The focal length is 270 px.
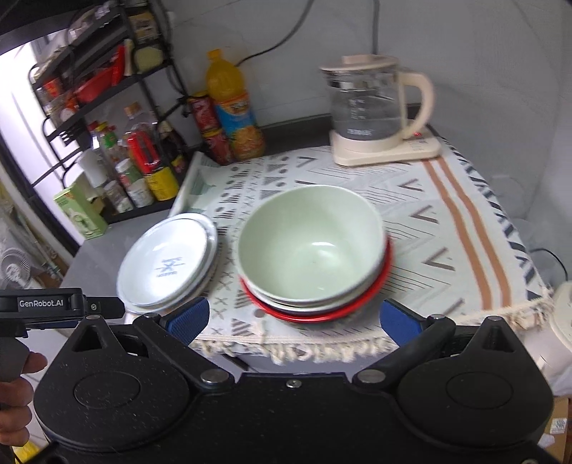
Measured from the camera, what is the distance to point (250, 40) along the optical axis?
47.3cm

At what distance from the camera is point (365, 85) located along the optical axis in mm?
387

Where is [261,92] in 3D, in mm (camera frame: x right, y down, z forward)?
(-78, -347, 573)

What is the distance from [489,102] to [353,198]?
2.063ft

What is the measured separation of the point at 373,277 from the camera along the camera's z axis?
0.754 ft

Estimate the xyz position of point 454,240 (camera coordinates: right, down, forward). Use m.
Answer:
(0.228, 0.006, 0.329)

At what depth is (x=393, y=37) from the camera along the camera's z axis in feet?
1.472

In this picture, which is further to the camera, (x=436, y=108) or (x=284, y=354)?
(x=436, y=108)

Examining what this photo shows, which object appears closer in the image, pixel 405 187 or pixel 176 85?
pixel 405 187

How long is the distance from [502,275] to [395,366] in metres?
0.327

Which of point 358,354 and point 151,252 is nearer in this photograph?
point 358,354

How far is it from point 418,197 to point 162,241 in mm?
449

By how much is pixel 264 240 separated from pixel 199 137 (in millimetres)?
484

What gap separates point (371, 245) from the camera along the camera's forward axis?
27.4 cm

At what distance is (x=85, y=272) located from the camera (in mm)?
502

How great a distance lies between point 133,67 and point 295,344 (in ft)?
1.790

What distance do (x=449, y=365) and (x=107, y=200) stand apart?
76.8 cm

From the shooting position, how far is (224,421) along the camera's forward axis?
42mm

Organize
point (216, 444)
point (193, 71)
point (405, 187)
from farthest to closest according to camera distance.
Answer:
point (193, 71), point (405, 187), point (216, 444)

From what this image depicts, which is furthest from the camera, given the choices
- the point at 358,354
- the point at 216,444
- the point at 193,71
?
the point at 193,71

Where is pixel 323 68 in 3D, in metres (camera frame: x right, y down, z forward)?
(0.053, -0.300, 0.408)

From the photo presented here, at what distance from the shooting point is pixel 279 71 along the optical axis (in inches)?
21.06

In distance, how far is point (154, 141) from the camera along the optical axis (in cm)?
48.0
